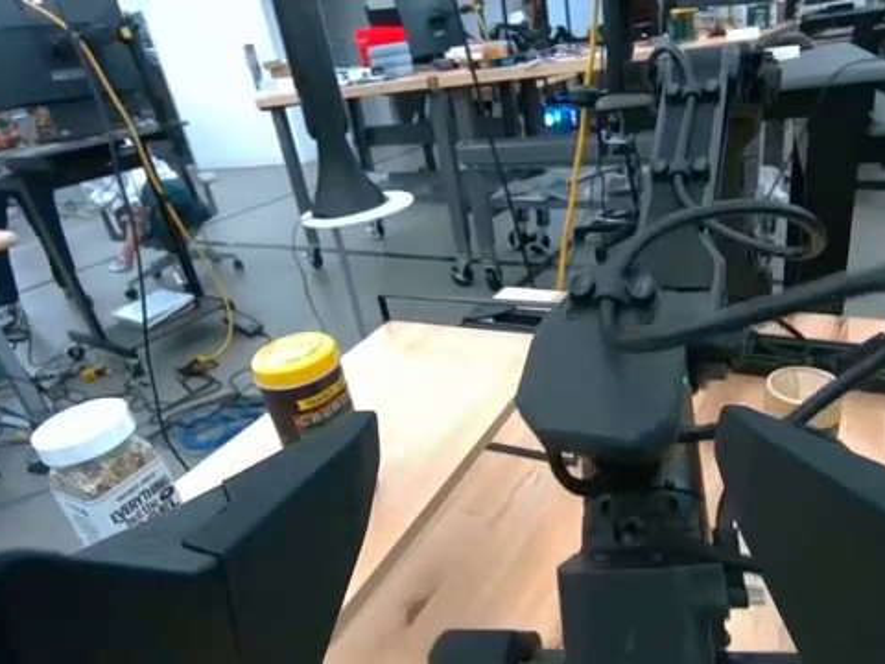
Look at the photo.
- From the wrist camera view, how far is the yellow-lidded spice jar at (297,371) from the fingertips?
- Something like 10.0 in.
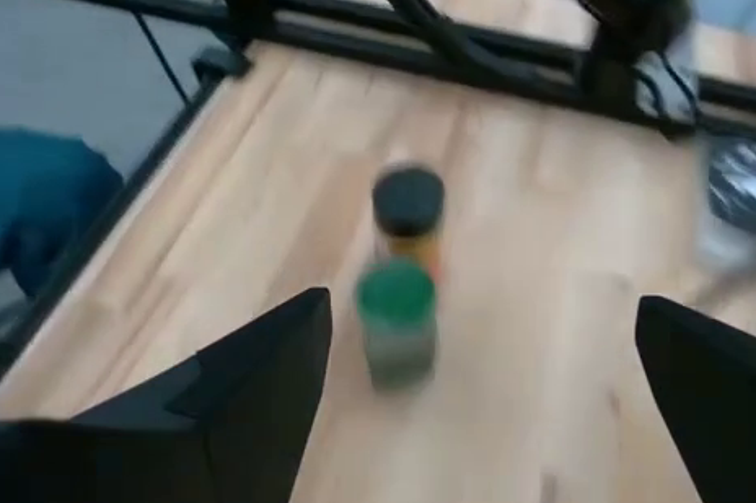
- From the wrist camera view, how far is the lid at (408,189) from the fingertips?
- Something like 8.4 in.
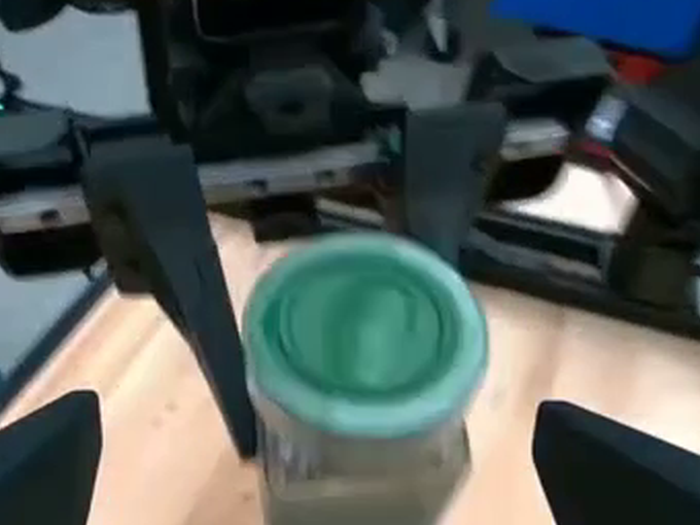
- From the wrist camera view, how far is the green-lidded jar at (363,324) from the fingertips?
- Something like 0.8 in.
